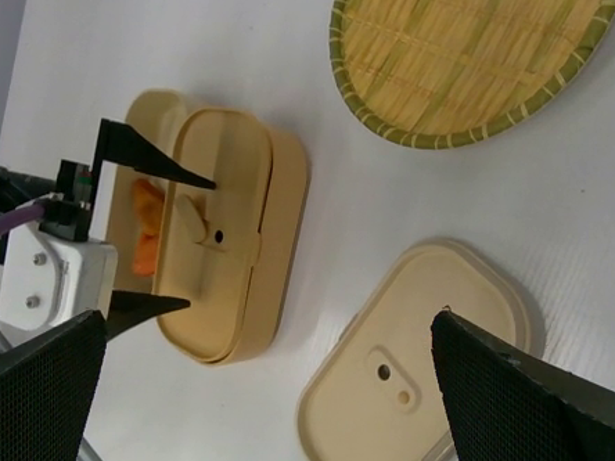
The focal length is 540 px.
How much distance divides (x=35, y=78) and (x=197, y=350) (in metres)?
0.538

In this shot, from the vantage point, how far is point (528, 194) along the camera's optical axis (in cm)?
30.9

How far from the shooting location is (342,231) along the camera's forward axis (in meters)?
0.387

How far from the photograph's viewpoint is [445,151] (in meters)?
0.343

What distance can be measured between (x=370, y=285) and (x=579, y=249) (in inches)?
5.15

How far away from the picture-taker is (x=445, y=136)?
320mm

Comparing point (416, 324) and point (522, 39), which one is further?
point (416, 324)

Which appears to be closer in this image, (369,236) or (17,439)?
(17,439)

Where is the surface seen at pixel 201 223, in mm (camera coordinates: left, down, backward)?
(81, -5, -410)

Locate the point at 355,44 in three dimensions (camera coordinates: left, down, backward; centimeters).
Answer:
(-3.2, -12.5, -37.2)

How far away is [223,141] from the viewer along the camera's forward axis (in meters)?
0.399

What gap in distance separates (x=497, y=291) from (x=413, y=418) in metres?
0.095

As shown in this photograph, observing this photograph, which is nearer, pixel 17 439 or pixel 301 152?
pixel 17 439

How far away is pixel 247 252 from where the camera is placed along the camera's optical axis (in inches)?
14.95

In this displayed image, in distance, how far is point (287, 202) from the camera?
0.393m

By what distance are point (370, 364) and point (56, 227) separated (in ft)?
0.701

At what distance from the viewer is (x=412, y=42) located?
1.156ft

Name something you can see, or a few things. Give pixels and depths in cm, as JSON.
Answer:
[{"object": "lunch box", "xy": [252, 245], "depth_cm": 37.7}]
